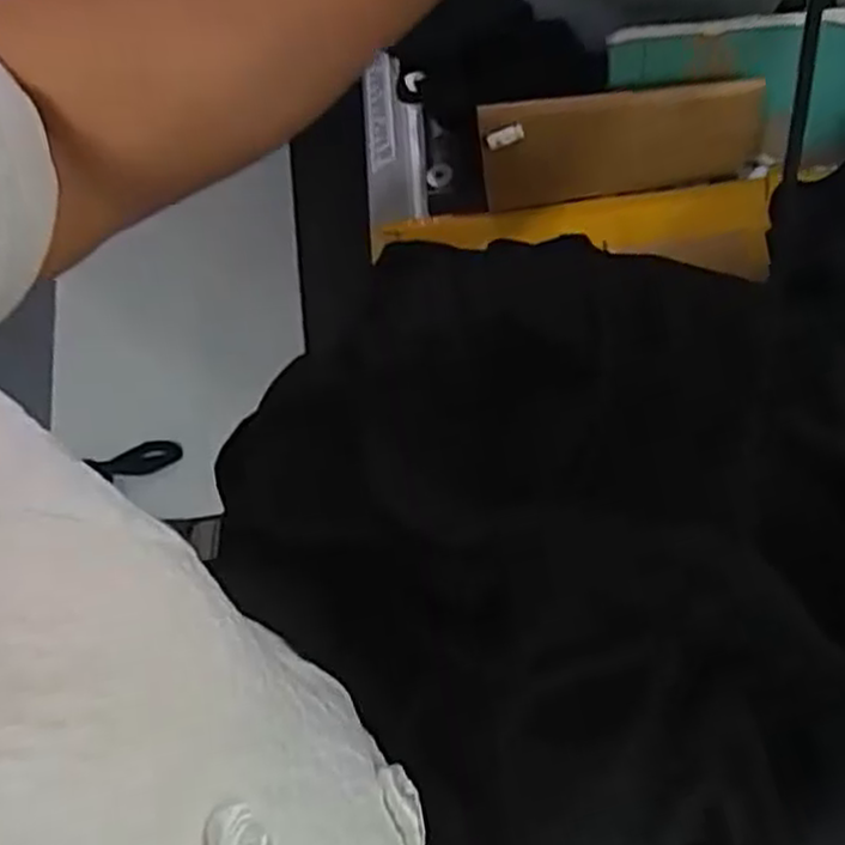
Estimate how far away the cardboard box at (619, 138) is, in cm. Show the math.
Endpoints: (482, 161), (764, 129)
Physical size ≈ 18.8 cm
Size in pixels = √((764 − 482)² + (161 − 129)²) = 284 px
Focal length ≈ 810 px
Depth = focal length × physical size / size in pixels = 810 × 18.8 / 284 = 53.6 cm
